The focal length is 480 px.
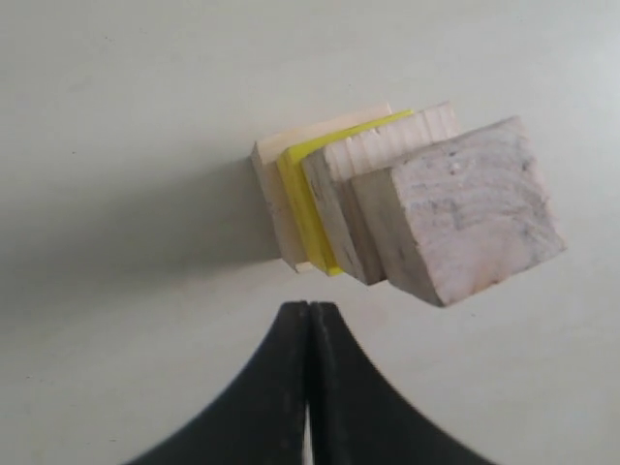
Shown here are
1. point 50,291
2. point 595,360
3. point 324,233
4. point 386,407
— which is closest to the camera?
point 386,407

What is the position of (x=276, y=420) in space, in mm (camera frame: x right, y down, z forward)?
(-5, 30, 68)

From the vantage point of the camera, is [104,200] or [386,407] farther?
[104,200]

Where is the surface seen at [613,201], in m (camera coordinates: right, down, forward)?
(0.244, -0.008, 0.385)

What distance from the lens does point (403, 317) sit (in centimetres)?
35.8

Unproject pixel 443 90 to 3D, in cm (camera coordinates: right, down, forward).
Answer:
(10.1, -9.0, 35.8)

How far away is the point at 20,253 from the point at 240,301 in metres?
0.146

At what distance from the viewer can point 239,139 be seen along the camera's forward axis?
0.334 meters

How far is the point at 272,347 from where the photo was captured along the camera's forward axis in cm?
9.2

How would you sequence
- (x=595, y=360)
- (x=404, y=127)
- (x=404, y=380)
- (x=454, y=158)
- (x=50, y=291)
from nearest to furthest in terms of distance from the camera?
(x=454, y=158) → (x=404, y=127) → (x=50, y=291) → (x=404, y=380) → (x=595, y=360)

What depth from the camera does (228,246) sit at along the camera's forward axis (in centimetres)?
33.4

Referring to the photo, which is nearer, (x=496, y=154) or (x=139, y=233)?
(x=496, y=154)

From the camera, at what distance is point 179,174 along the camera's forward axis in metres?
0.328

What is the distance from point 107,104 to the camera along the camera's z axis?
319 mm

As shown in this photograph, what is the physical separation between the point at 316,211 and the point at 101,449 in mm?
246

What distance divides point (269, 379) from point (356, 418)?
0.018 meters

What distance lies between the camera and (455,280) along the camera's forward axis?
12.0 cm

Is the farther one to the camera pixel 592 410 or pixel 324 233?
pixel 592 410

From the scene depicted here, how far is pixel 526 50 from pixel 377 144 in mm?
274

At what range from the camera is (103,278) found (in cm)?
32.2

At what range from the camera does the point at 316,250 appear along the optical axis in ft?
0.718

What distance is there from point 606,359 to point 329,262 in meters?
0.310

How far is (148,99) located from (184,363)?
0.599 feet
